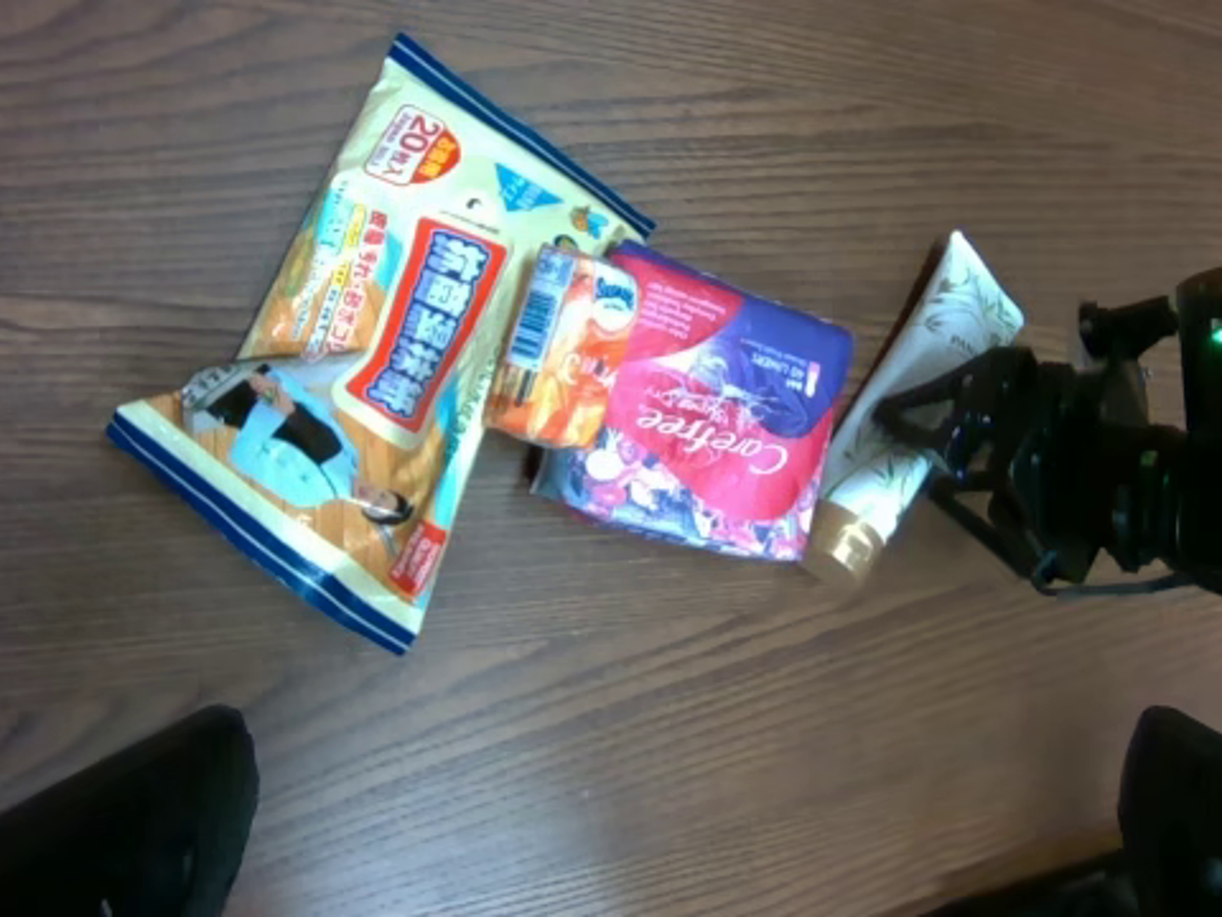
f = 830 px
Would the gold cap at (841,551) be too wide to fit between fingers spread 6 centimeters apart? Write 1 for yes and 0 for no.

0

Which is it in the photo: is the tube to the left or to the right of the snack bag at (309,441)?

right

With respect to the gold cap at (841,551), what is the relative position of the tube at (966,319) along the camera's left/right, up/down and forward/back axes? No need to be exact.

right by 8 centimeters, then up by 13 centimeters, then forward by 5 centimeters

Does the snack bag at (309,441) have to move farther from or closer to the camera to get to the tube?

farther

